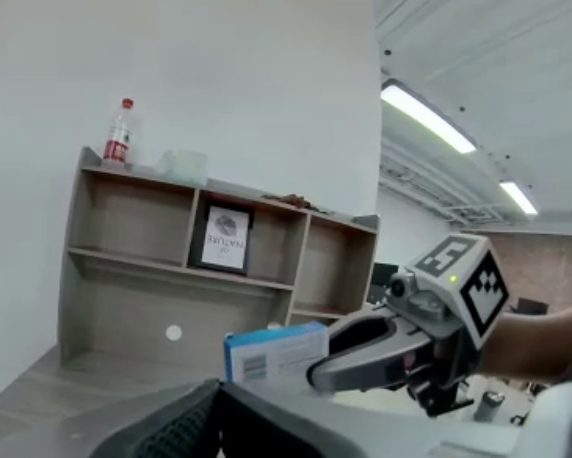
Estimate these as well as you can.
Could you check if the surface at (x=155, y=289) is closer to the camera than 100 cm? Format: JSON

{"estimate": true}

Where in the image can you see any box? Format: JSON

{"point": [273, 353]}

